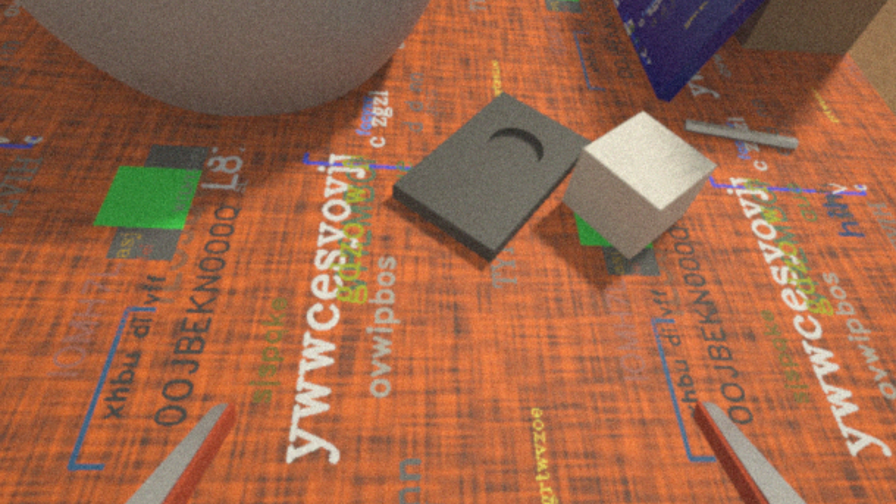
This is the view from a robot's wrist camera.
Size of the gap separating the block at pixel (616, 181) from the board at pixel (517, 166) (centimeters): 0.6 centimeters
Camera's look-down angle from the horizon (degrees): 55 deg
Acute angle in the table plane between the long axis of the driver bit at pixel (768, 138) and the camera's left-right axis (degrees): 8 deg
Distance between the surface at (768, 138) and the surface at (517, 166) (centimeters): 14.5 centimeters
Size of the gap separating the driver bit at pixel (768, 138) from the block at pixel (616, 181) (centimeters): 5.0 centimeters
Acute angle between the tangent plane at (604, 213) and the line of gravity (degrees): 0 deg
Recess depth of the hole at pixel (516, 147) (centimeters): 0.4 centimeters
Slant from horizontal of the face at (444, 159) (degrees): 0 deg
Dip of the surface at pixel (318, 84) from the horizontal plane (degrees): 63 deg
